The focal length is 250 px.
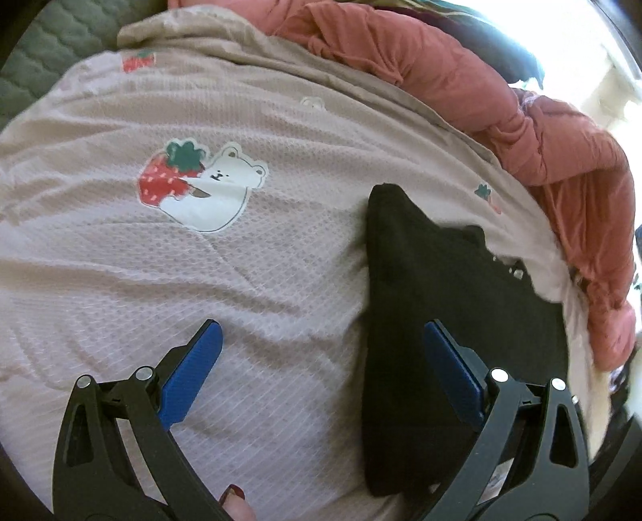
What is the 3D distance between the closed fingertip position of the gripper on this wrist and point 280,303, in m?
0.024

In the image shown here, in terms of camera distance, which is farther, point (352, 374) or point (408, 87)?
point (408, 87)

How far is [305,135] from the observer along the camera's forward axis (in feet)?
0.722

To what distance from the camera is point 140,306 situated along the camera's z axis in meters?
0.102

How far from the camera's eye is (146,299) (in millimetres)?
105

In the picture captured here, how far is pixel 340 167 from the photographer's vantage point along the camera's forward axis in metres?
0.215

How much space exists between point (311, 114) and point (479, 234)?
23.7 cm

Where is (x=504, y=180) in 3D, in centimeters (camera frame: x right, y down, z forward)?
(38.2, -15.7, 39.3)

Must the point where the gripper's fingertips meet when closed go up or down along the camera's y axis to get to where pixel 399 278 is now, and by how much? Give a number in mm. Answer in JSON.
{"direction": "up", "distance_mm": 20}

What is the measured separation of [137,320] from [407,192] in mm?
254

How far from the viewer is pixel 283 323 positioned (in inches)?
5.10

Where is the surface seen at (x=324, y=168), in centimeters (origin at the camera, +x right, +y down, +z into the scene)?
(0.3, -7.7, 20.7)

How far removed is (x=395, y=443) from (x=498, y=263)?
242 mm

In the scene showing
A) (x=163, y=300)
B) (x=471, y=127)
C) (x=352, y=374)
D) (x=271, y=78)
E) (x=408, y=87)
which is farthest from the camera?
(x=471, y=127)

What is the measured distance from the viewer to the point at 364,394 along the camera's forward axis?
12.3 centimetres

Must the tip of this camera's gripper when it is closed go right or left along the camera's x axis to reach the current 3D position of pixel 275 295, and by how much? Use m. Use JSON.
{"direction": "left", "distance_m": 0.025}

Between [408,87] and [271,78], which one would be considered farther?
[408,87]

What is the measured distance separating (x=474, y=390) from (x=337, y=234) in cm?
13.7

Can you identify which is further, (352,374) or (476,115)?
(476,115)

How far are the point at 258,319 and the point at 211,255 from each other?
0.046m

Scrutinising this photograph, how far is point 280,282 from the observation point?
142 mm

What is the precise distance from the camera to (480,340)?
6.18 inches

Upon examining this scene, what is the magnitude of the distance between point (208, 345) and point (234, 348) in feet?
0.058

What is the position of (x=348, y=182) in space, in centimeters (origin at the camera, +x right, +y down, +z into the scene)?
(2.5, -6.5, 21.2)

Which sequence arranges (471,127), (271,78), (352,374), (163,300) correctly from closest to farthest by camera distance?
(163,300) < (352,374) < (271,78) < (471,127)

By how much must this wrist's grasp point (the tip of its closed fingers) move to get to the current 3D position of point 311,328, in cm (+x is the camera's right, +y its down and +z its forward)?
(-0.5, 0.6, 0.4)

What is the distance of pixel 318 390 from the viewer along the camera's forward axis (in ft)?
0.387
